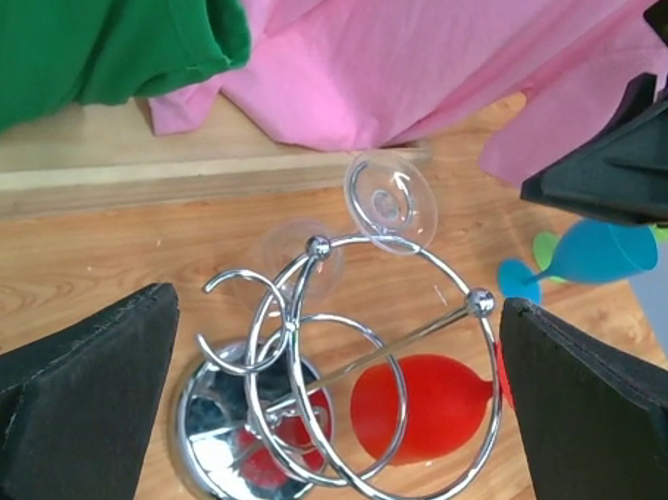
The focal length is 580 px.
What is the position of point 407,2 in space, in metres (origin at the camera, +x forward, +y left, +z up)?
(0.571, -0.074, 0.252)

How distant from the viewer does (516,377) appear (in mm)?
134

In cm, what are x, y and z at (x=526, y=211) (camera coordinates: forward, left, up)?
(81.0, -27.3, 5.4)

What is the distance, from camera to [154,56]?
0.364m

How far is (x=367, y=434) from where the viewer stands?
45.3 centimetres

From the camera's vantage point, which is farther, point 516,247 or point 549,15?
point 516,247

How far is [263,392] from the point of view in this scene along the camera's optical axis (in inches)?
19.42

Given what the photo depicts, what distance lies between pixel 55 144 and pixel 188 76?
19.7 centimetres

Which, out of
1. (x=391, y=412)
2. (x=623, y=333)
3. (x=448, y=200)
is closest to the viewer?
(x=391, y=412)

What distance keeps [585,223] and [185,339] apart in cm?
43.9

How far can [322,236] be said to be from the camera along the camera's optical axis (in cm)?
28.5

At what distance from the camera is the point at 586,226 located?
0.623m

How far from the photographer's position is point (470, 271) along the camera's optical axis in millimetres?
706

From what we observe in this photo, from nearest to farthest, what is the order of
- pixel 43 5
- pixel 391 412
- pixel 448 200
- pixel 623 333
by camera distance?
pixel 43 5, pixel 391 412, pixel 448 200, pixel 623 333

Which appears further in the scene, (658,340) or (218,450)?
(658,340)

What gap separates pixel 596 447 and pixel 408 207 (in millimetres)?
269

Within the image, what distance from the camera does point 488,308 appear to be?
251mm

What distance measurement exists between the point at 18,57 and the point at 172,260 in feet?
0.691

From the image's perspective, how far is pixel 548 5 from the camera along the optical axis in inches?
19.34

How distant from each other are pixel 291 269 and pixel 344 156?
1.099 feet

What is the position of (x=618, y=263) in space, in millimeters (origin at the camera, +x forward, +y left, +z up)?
(596, -298, -14)

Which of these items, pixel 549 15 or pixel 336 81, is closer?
pixel 549 15

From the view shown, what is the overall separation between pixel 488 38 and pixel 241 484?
0.452 m
